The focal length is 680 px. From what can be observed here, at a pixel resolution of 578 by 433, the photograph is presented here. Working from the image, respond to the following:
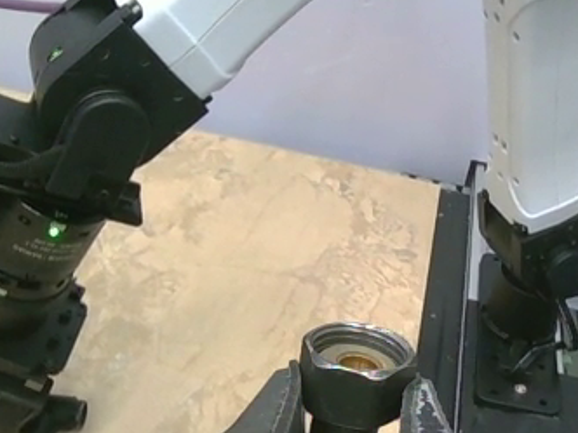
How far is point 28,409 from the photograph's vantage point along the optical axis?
421mm

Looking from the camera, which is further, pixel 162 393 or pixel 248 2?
pixel 162 393

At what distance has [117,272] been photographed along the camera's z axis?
0.622m

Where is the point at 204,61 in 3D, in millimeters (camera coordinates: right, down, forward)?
(-37, -69, 323)

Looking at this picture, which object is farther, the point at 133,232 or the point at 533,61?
the point at 133,232

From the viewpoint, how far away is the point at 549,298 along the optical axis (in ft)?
1.697

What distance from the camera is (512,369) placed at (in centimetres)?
53.2

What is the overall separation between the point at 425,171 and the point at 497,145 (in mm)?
381

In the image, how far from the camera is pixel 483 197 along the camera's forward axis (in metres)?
0.526

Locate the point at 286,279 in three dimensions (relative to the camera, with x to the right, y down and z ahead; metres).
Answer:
(-0.001, 0.058, 0.632)

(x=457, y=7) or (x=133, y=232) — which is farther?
(x=457, y=7)

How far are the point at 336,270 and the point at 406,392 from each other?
0.522m

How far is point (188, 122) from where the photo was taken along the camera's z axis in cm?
33.5

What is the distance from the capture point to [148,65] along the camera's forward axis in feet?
1.040

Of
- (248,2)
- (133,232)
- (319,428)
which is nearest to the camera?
(319,428)

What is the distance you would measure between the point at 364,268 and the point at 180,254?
173 millimetres

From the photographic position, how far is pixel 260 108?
2.847 feet

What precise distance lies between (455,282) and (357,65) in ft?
0.966

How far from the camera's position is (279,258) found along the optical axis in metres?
0.655

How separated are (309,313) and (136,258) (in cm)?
16.6

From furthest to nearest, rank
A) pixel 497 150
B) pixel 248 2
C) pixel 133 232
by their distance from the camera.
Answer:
pixel 133 232
pixel 497 150
pixel 248 2

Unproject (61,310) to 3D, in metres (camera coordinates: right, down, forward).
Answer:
(-0.133, 0.057, 0.422)

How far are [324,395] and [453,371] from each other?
17.68 inches
